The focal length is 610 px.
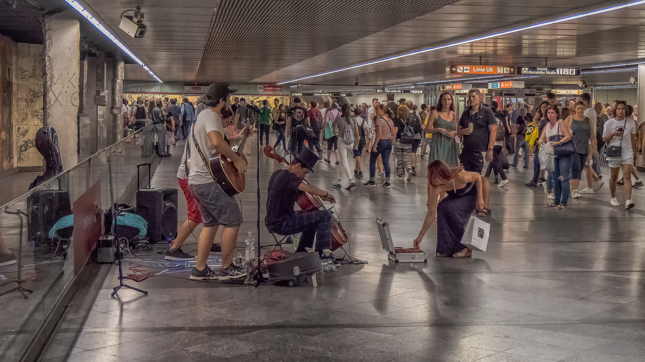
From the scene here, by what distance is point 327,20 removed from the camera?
12.0m

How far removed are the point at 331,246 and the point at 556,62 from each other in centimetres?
1907

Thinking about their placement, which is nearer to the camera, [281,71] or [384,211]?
[384,211]

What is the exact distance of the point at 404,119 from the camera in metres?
13.5

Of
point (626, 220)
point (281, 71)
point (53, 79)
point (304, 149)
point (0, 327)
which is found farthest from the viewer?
point (281, 71)

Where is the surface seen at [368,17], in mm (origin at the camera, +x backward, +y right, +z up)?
(-11492, 868, 3083)

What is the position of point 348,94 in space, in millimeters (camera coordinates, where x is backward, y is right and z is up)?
(-43625, 1901, 6195)

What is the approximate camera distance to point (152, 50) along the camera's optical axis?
61.9ft

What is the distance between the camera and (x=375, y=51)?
17938 mm

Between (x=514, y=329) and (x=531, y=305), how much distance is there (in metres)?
0.65

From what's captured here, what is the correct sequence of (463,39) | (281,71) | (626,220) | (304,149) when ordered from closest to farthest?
(304,149)
(626,220)
(463,39)
(281,71)

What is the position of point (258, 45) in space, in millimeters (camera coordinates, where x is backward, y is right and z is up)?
(-16750, -1774, 3737)

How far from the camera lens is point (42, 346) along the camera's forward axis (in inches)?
147

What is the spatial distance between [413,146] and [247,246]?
968 centimetres

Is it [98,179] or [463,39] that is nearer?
[98,179]

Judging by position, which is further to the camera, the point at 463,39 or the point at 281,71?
the point at 281,71

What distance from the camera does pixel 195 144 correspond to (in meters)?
5.34

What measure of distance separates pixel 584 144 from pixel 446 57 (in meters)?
9.61

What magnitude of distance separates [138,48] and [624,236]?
15015mm

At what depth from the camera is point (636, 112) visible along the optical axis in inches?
687

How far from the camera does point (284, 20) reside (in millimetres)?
11969

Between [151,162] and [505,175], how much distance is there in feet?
27.2

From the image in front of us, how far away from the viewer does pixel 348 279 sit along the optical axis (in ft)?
18.2
